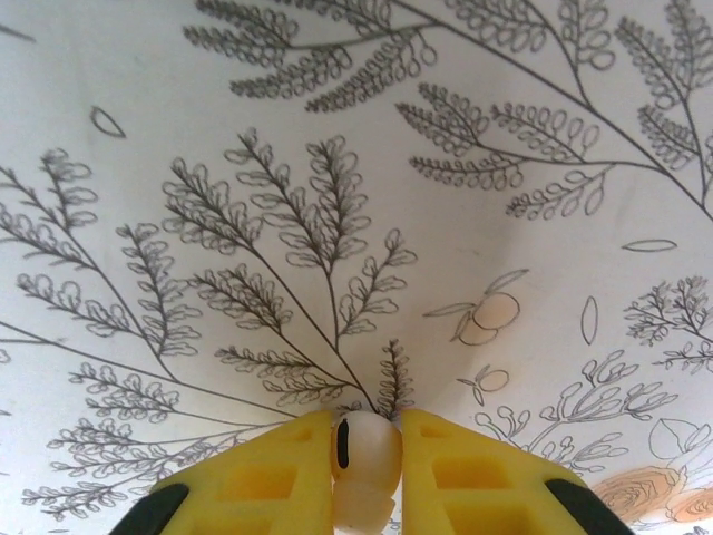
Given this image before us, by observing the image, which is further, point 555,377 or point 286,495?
point 555,377

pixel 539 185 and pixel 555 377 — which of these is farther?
pixel 555 377

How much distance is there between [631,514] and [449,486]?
0.395ft

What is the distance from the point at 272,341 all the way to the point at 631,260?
0.221 ft

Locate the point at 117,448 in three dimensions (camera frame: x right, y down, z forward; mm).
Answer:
(-50, 37, 88)

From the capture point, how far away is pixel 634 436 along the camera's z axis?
118mm

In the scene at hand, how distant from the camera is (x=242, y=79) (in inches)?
2.07

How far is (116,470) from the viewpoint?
92 millimetres

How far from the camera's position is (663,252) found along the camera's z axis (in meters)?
0.080

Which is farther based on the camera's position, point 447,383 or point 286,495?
point 447,383

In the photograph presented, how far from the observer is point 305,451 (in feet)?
0.238

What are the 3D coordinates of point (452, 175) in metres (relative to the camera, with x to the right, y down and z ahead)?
(0.014, -0.014, 0.064)

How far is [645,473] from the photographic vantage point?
0.132 metres

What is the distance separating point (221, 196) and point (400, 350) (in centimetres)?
4.4

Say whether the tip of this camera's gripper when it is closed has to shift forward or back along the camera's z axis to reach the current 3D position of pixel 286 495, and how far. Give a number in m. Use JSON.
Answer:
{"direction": "back", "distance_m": 0.022}

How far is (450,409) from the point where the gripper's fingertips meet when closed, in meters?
0.020

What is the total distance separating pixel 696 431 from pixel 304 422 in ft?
0.374

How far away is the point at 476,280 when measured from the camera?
0.252 feet

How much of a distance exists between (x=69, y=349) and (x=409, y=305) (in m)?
0.058

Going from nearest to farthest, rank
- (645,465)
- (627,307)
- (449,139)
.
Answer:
(449,139) < (627,307) < (645,465)

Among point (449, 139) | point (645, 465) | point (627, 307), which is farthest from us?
point (645, 465)

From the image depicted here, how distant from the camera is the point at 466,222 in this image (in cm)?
6.9

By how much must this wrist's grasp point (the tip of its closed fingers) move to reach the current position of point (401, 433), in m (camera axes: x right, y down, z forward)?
(0.007, -0.003, -0.007)

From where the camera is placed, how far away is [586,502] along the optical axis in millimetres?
57

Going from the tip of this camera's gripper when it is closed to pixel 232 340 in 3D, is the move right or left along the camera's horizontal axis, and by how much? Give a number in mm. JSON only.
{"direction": "left", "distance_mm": 24}

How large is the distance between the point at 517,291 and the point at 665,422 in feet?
0.246

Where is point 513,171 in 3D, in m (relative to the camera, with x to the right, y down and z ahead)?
(0.023, -0.014, 0.065)
